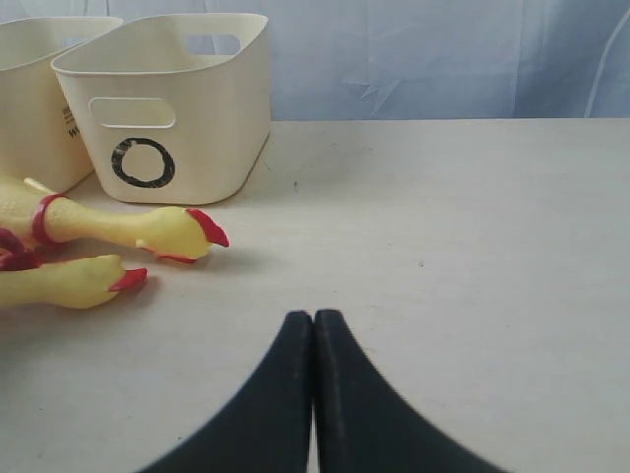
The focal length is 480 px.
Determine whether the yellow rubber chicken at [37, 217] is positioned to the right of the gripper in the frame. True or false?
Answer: false
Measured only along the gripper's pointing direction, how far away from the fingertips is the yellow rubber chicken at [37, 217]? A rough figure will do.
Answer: 29 cm
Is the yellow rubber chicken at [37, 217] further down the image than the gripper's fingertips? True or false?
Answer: false
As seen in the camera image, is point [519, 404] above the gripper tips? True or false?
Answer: false
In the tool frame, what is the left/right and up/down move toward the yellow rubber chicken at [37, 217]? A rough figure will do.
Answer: left by 23 cm, down by 7 cm
